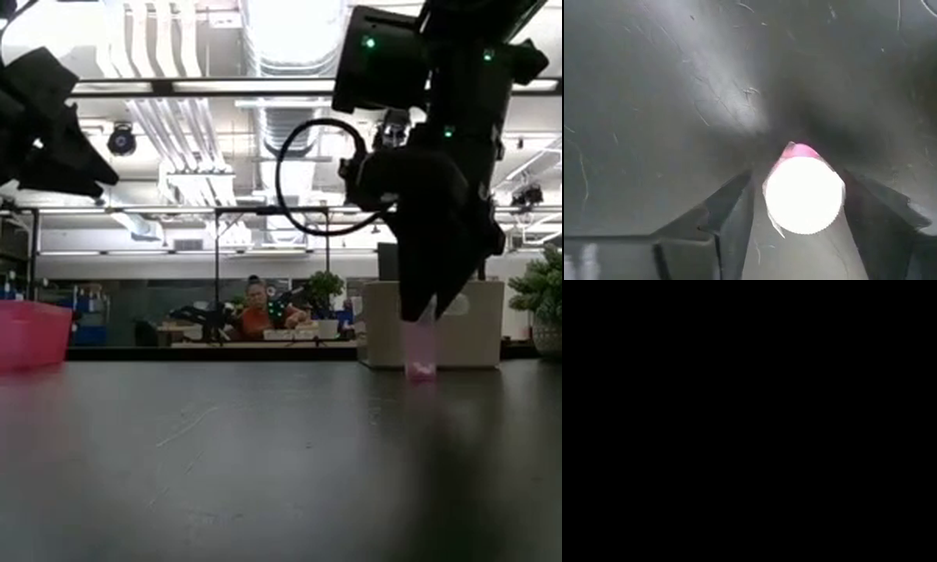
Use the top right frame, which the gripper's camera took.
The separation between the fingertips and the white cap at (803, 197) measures 1.9 cm.
